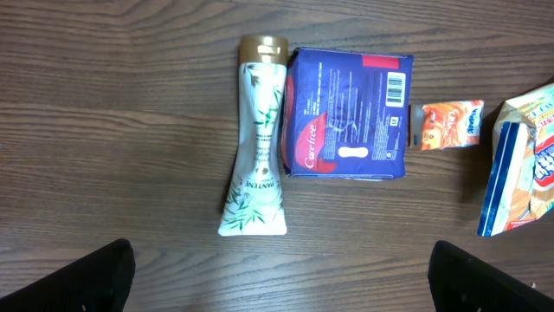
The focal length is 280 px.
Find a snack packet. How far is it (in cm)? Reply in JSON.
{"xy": [445, 126], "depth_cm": 30.6}
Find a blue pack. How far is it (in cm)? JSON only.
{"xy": [344, 121], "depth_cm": 26.8}
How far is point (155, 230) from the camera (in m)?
0.325
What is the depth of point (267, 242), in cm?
34.0
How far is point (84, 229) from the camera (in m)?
0.317
